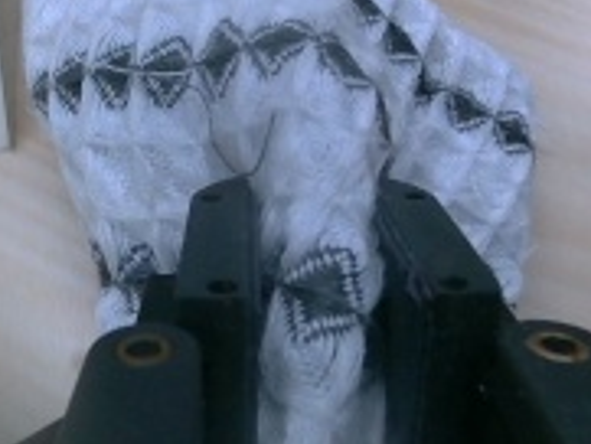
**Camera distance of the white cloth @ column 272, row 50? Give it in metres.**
0.109 metres

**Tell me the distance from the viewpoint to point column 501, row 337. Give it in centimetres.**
7.5 centimetres

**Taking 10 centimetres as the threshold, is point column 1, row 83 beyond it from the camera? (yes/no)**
yes

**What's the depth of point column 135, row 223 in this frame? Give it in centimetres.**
11.6 centimetres

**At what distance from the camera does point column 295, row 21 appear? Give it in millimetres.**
113 millimetres

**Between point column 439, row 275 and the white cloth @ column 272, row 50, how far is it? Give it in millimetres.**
48 millimetres

